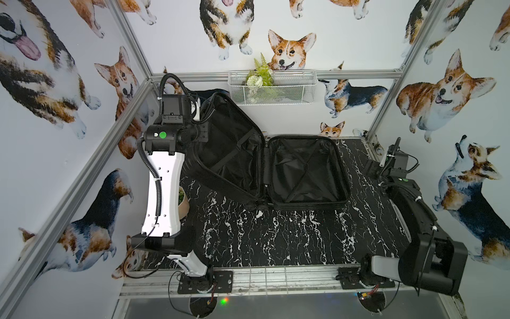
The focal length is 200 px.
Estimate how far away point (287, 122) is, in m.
1.225
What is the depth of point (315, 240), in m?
0.852
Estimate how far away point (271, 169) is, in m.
1.059
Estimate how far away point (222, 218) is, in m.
0.921
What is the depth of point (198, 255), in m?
0.593
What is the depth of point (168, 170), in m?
0.425
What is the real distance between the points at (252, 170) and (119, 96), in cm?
60.9
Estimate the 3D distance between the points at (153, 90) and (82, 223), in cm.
65.0
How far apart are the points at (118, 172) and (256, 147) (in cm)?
59.6
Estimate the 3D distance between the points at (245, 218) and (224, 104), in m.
0.536
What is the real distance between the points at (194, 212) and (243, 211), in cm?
23.1
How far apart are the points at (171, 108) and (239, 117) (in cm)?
52.6
